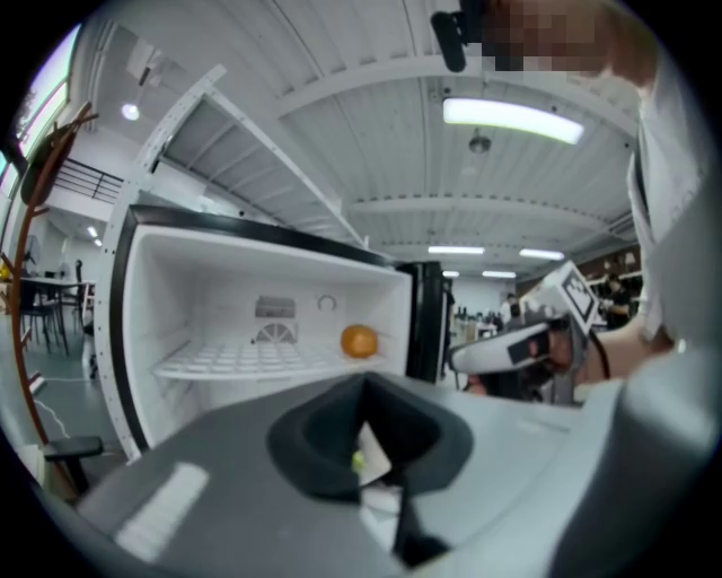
Behind point x=362, y=327, at a greater camera distance, sits point x=357, y=193, by 2.16 m.
Point x=343, y=230 has a depth from the camera of 1.55 m.
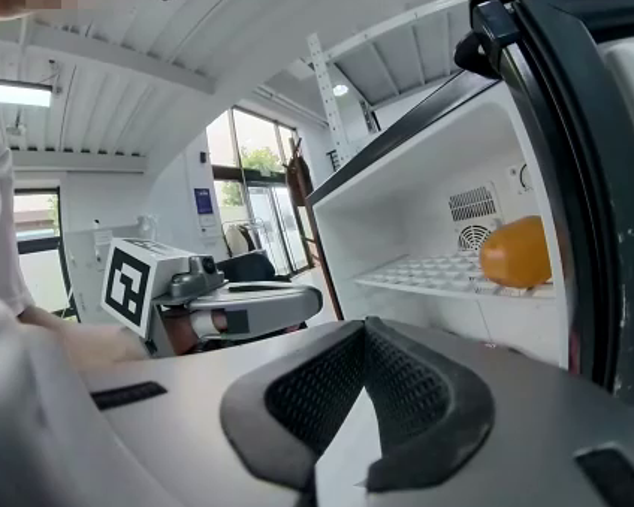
Behind point x=495, y=268, at a greater camera distance, sits point x=440, y=214, by 0.22 m.
Point x=160, y=237 has a depth from the camera of 3.03 m.
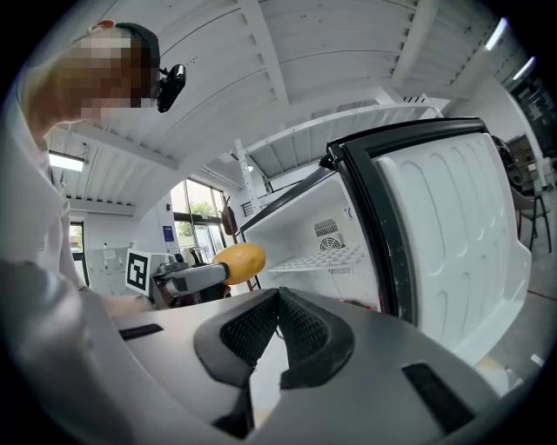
Behind point x=292, y=114, at a greater camera distance, sits point x=177, y=249, by 1.66 m.
Point x=377, y=227 has a depth from the camera of 0.12 m.
